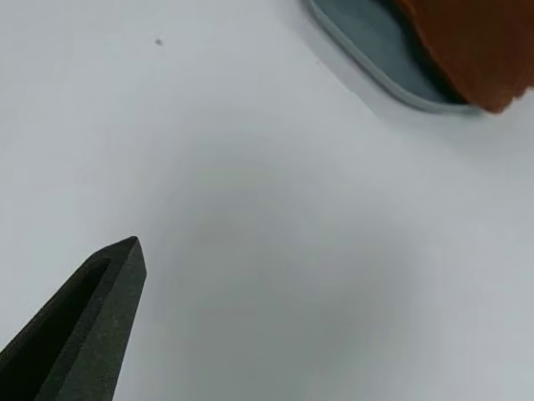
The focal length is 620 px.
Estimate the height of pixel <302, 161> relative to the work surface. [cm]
roughly 0.0 cm
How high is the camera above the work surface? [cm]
roughly 28.8 cm
